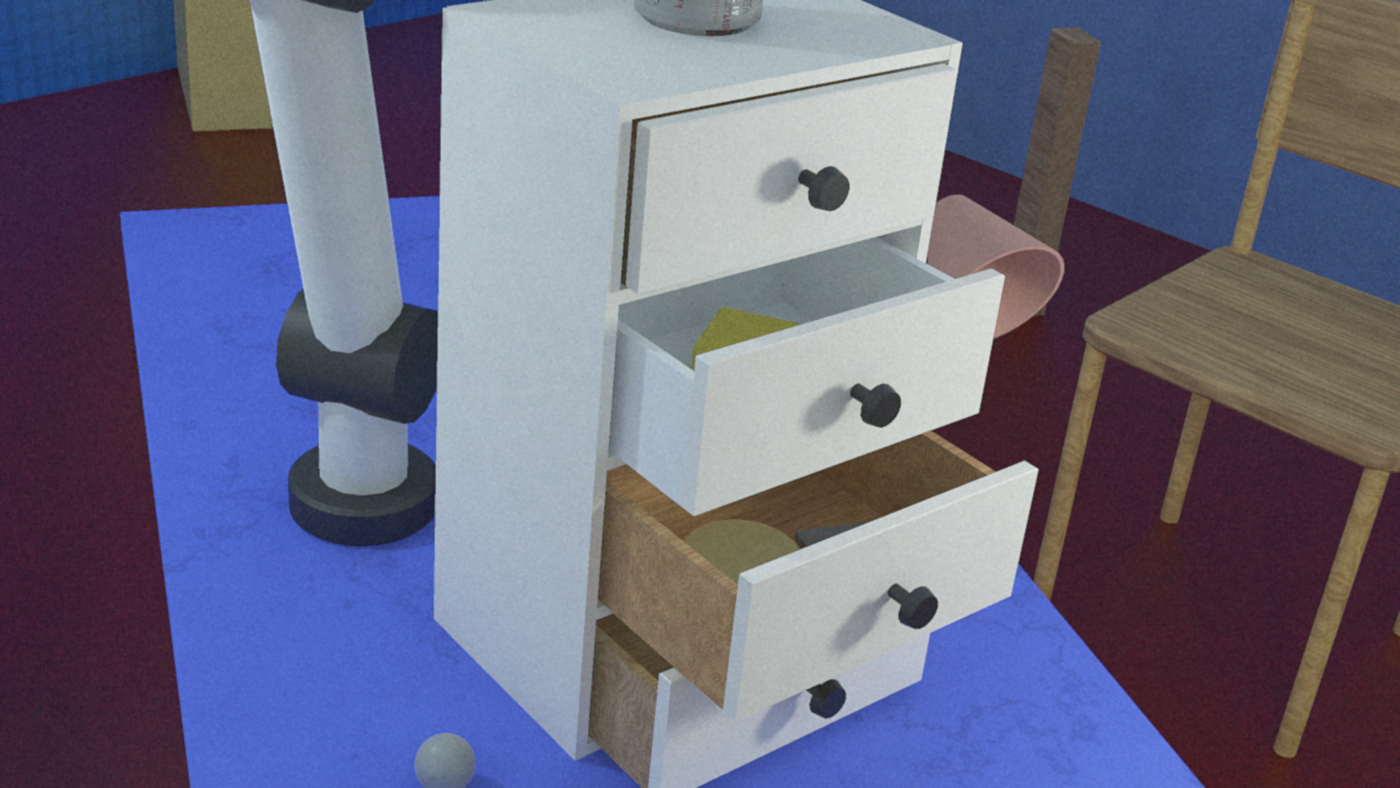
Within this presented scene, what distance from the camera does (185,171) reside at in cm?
351.5

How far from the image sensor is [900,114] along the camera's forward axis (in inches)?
42.39

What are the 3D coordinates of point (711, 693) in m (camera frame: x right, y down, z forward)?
(0.007, 0.182, 1.049)

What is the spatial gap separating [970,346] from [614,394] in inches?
9.34

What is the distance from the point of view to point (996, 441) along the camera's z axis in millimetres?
2845

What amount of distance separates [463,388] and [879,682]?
363 millimetres

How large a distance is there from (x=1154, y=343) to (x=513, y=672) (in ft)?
3.985

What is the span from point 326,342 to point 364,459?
107mm

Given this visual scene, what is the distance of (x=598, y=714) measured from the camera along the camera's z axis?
1167 millimetres

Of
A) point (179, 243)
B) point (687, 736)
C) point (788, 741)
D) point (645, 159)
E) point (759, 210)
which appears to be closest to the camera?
point (645, 159)

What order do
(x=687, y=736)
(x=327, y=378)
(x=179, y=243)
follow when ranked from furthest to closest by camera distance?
1. (x=179, y=243)
2. (x=327, y=378)
3. (x=687, y=736)

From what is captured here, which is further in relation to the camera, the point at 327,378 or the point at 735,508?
the point at 327,378

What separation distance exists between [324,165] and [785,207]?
344 millimetres

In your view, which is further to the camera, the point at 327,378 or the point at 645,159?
the point at 327,378

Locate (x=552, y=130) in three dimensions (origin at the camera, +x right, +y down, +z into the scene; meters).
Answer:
(-0.086, -0.154, 1.005)

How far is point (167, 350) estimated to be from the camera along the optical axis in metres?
1.619

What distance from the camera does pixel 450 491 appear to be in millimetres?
1224

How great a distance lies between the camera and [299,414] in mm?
1539

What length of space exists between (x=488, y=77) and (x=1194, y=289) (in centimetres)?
150.7

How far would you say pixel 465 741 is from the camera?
1133 millimetres

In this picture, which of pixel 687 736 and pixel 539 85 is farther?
pixel 687 736

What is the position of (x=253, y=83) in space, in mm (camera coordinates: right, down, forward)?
(-957, -666, 3691)

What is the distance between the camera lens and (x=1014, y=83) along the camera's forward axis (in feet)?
12.562
